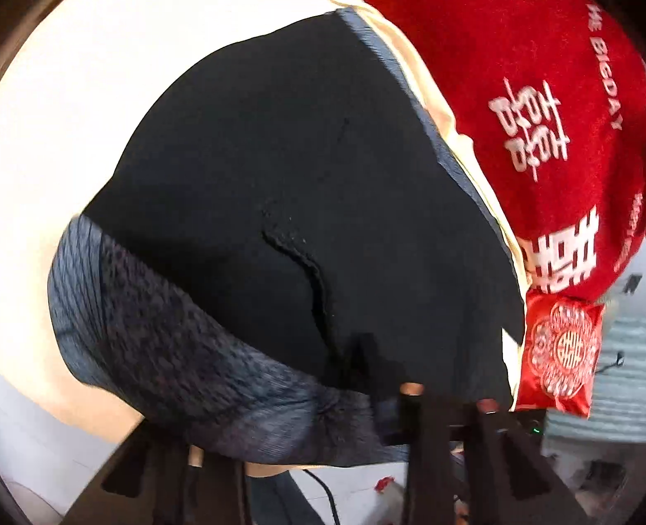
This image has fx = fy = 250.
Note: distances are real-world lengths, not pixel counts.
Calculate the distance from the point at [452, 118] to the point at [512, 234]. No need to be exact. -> Approx. 30 cm
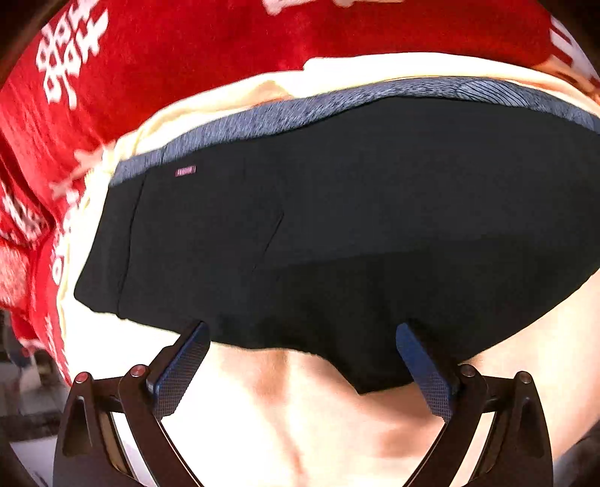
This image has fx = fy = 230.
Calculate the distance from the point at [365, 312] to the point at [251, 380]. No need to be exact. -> Approx. 8 cm
